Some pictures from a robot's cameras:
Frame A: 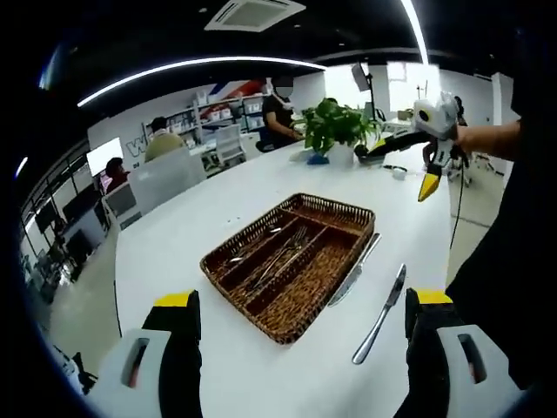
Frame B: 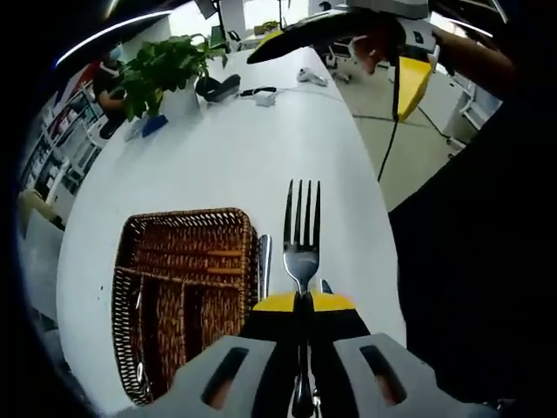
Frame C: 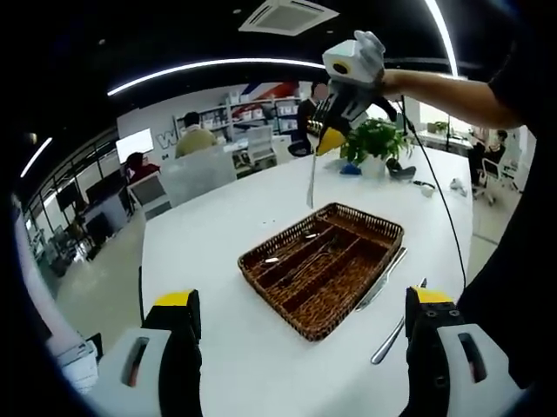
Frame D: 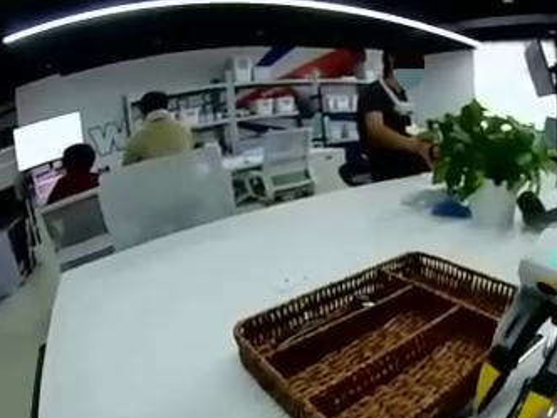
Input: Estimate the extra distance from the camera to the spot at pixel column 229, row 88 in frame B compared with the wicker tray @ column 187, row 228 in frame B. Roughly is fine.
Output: 0.19 metres
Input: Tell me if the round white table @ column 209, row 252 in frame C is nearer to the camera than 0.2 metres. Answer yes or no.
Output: no
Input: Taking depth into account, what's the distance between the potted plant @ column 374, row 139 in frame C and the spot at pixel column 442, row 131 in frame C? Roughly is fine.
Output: 3.68 metres
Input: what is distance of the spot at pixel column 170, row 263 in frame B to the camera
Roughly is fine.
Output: 0.24 metres
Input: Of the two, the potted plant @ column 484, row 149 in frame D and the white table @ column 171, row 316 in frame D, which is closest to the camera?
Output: the white table
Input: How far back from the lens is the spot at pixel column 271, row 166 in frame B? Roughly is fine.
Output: 0.33 metres
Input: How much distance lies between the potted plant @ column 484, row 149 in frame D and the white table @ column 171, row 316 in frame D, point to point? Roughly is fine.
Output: 0.78 metres
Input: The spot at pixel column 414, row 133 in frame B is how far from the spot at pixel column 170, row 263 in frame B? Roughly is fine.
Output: 2.19 metres
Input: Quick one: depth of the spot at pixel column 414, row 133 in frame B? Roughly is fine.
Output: 1.54 metres
